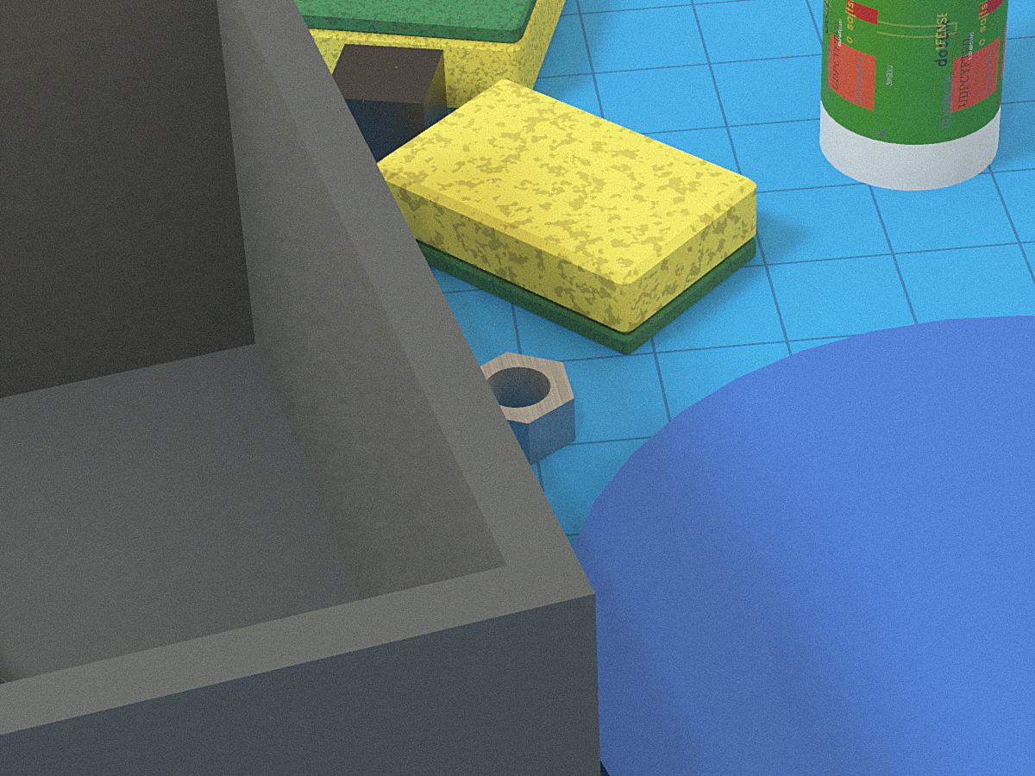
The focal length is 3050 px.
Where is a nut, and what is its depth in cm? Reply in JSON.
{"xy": [534, 402], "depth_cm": 76.3}
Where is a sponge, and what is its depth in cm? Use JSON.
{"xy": [571, 214], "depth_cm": 79.0}
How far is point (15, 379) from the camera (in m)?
0.77
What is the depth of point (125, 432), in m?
0.76
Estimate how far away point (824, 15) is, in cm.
82.8
